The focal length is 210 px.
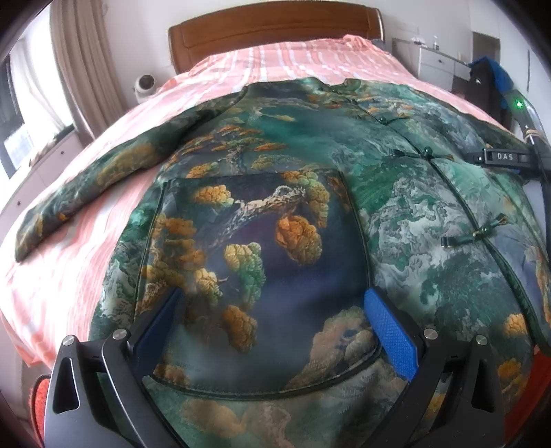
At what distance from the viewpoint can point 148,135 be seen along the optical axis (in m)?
0.206

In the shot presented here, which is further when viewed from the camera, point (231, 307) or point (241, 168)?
point (241, 168)

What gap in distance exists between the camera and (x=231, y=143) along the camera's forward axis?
0.597 ft

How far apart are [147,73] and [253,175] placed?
215.3 cm

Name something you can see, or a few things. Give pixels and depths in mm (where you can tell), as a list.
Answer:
- curtain (86, 58)
- black bar labelled DAS (504, 157)
- small white fan (146, 84): 1346 mm
- large padded jacket (261, 241): 108 mm

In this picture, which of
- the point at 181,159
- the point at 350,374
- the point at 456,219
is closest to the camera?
the point at 350,374

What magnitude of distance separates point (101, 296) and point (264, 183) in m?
0.125

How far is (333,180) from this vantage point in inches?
5.23

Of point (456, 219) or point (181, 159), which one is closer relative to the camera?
point (456, 219)

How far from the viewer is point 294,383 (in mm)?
70

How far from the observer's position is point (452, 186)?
0.398ft

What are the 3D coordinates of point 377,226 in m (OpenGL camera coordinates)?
(0.059, 0.000, -0.109)

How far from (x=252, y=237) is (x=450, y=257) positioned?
0.366 ft

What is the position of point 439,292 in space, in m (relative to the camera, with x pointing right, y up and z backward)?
(0.084, -0.033, -0.079)

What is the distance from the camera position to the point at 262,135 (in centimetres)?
18.9

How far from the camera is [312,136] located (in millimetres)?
180

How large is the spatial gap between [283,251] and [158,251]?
0.070 metres

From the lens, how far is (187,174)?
0.487ft
